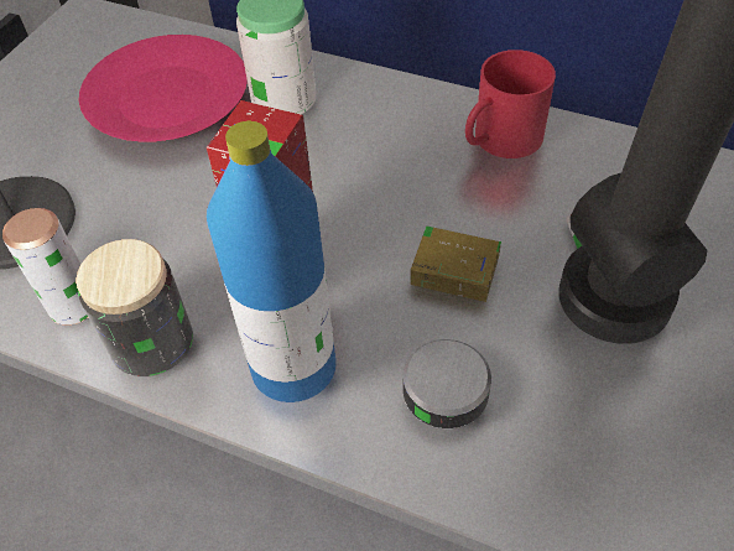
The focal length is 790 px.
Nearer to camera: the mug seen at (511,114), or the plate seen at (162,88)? the mug
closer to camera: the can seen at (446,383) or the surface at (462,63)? the can seen at (446,383)
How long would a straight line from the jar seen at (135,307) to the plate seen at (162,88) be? 0.471 metres
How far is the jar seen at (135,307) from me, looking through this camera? 0.725 metres
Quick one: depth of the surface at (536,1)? 1.333 metres
